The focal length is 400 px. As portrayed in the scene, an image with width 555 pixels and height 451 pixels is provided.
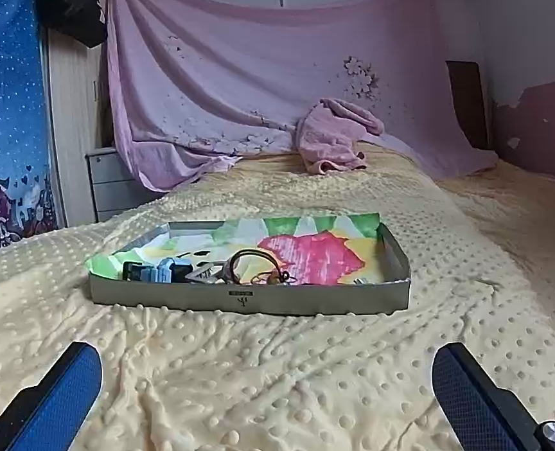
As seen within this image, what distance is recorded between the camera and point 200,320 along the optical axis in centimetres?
36.3

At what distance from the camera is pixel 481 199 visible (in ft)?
3.536

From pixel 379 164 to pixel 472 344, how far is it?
1.103 metres

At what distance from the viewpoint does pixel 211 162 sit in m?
1.515

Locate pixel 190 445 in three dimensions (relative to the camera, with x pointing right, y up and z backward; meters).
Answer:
(-0.053, -0.136, -0.213)

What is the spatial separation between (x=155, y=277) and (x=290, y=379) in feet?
0.615

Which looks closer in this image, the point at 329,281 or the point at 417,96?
the point at 329,281

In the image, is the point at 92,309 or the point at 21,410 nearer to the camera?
the point at 21,410

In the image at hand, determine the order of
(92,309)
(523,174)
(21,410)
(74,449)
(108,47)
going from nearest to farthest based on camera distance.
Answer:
1. (21,410)
2. (74,449)
3. (92,309)
4. (523,174)
5. (108,47)

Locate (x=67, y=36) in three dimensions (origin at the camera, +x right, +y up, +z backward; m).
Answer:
(-0.903, 0.829, -1.395)

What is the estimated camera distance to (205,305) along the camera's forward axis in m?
0.384

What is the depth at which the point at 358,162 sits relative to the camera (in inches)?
50.73

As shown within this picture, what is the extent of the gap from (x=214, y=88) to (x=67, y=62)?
689 millimetres

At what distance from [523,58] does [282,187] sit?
124.5 centimetres

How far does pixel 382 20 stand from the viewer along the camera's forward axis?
1754 mm

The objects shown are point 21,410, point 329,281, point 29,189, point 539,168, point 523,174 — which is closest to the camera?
point 21,410

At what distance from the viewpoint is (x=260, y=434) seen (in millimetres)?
215

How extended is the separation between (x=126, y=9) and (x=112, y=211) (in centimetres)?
106.0

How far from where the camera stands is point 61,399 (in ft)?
0.264

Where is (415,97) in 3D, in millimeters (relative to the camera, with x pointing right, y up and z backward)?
(674, 622, -1767)

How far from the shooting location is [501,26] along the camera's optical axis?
146.6 cm

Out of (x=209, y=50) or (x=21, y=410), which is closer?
(x=21, y=410)

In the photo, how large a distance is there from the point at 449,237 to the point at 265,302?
1.124 ft
